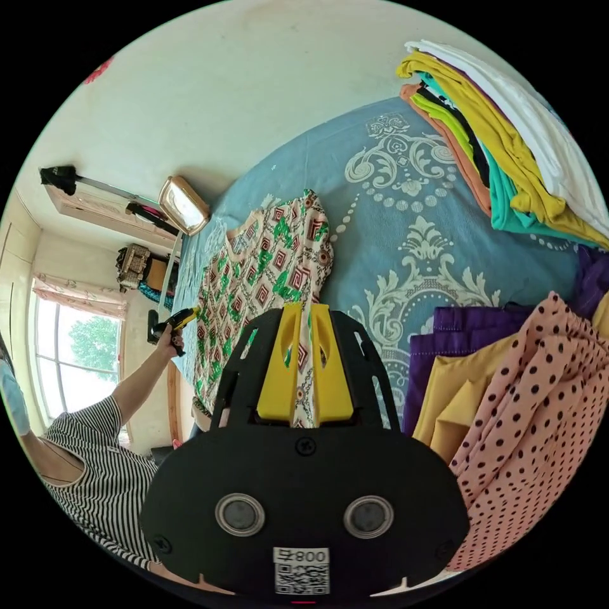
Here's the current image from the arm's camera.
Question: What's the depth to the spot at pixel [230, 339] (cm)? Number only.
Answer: 38.5

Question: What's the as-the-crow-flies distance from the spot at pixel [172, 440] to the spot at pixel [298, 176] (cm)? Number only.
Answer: 435.2

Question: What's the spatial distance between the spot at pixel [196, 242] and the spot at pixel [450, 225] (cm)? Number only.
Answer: 100.1

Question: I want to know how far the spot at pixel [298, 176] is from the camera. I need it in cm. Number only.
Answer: 34.2

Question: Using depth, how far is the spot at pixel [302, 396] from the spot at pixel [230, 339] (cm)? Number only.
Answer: 23.4

